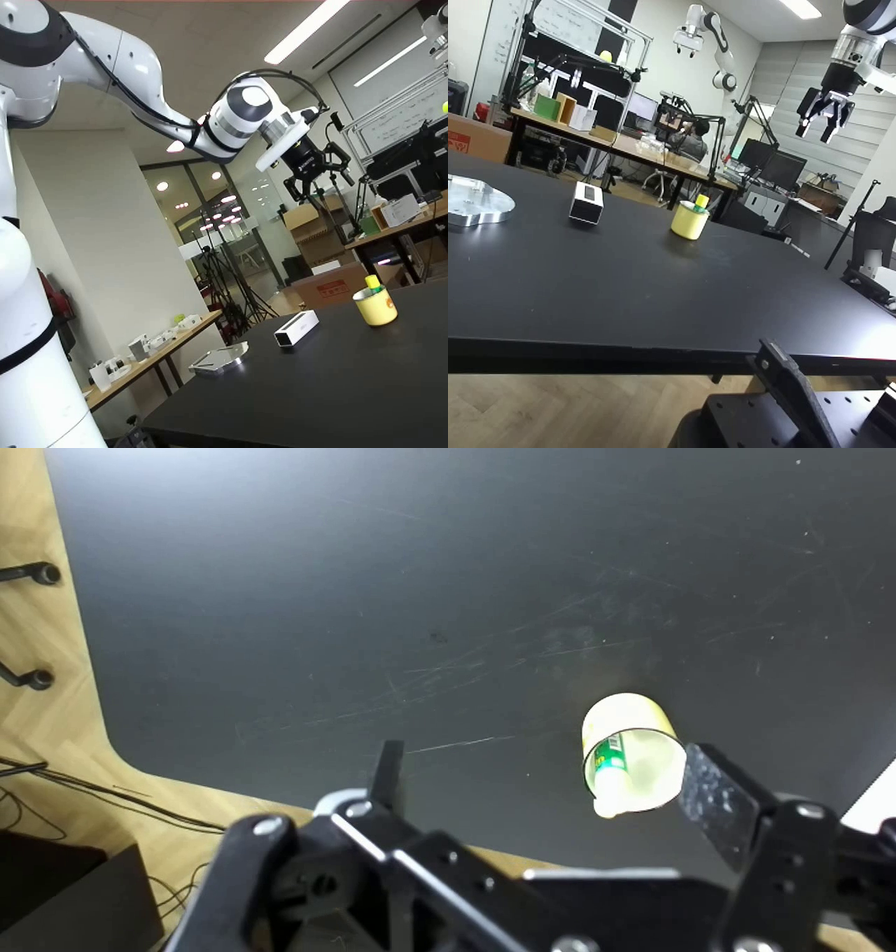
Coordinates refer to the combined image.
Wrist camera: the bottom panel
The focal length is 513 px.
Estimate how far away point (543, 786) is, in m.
0.604
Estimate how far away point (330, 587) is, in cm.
53.7
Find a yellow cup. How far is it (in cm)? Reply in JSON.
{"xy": [622, 712], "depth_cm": 48.8}
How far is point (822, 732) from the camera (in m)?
0.517
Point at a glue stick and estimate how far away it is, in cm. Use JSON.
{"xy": [611, 763], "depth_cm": 47.6}
